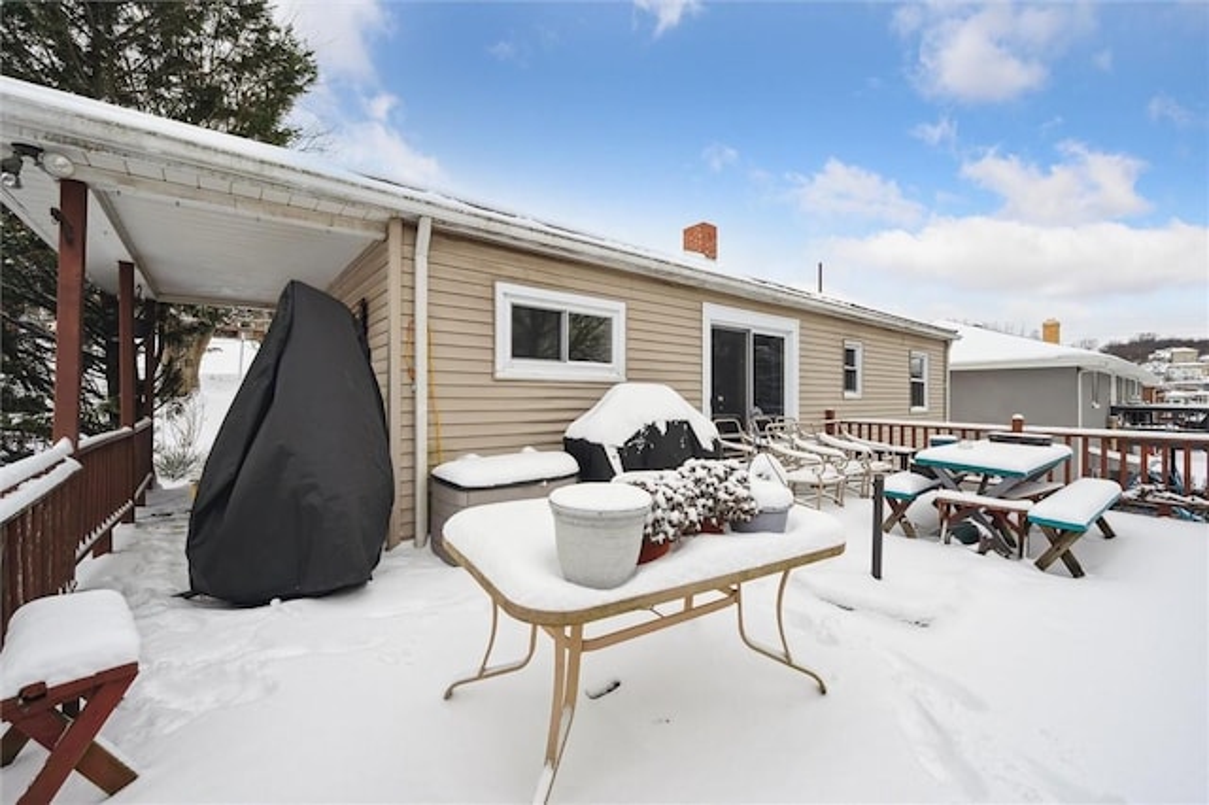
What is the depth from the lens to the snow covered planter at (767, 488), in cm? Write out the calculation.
Opposite edges: (770, 453), (751, 533)
Physical size across the view ≈ 30.6 cm
Size in the image = √((770 − 751)² + (533 − 453)²) = 82 px
Focal length ≈ 500 px
Depth = focal length × physical size ÷ size in the image = 500 × 30.6 ÷ 82 = 186.6 cm
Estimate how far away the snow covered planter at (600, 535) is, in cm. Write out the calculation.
Opposite edges: (599, 482), (599, 590)
Physical size across the view ≈ 29.5 cm
Size in the image = 590 − 482 = 108 px
Depth = focal length × physical size ÷ size in the image = 500 × 29.5 ÷ 108 = 136.6 cm
